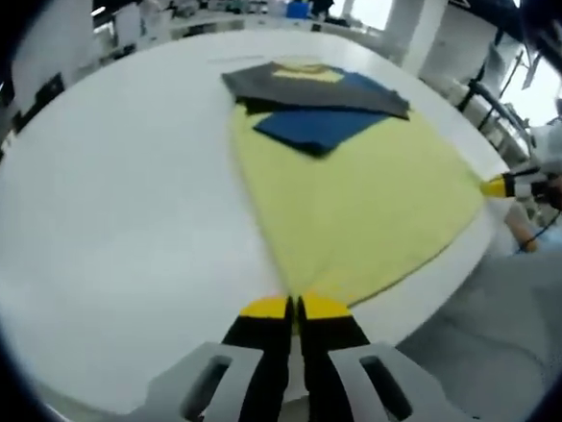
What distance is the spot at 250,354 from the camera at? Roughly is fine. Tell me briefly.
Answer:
Maybe 59 mm.
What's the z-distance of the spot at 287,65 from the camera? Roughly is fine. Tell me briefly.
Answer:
About 337 mm.
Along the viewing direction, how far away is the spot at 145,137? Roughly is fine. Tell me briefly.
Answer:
Approximately 204 mm.
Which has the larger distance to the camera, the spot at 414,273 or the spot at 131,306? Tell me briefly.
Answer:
The spot at 414,273, by depth.
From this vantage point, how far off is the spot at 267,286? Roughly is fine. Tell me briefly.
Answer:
Approximately 132 mm.
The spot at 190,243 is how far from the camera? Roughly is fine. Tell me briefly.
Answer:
Close to 143 mm.
